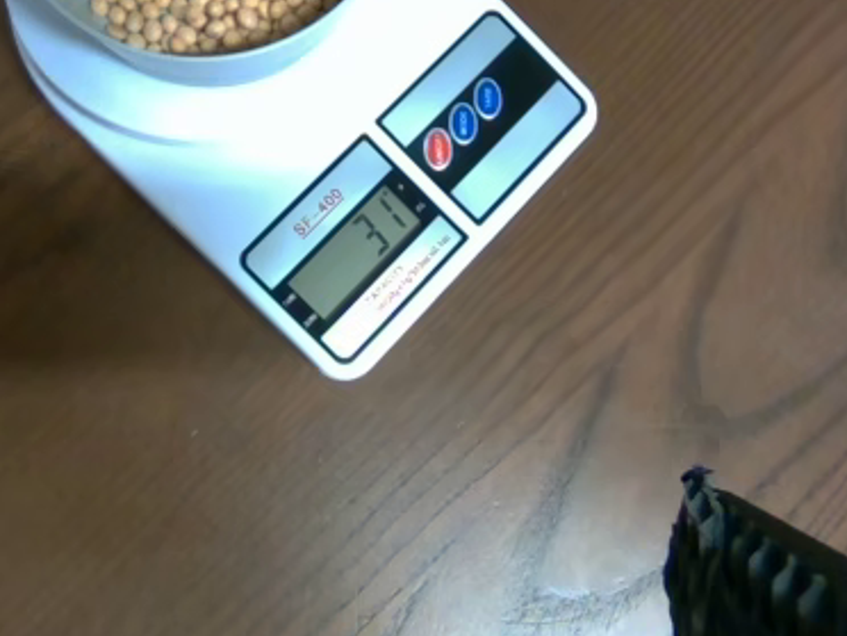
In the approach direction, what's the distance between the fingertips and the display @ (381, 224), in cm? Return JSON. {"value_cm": 18}
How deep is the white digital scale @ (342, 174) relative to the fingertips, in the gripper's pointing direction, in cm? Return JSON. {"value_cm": 19}
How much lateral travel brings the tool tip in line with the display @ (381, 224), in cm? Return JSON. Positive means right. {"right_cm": 2}
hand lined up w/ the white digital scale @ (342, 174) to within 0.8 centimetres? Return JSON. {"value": false}
